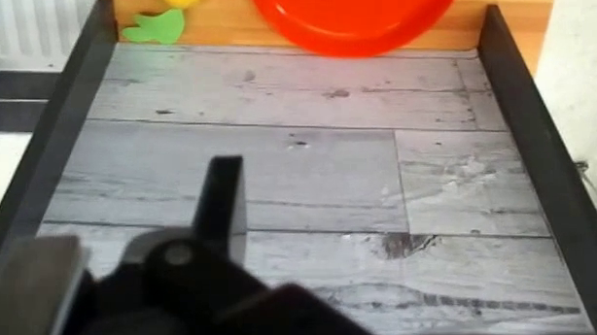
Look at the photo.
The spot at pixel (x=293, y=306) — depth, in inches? The camera is 3.8 inches from the spot at pixel (x=293, y=306).
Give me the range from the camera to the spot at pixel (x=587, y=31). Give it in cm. Somewhere near 122.7 centimeters.
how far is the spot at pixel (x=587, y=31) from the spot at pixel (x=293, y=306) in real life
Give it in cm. Best guess: 126.8 centimeters.
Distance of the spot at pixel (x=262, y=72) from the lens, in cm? The spot at pixel (x=262, y=72) sits about 61.3 centimeters away.
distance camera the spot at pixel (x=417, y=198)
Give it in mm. Estimated at 492 millimeters.
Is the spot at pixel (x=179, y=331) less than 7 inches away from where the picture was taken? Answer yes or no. yes
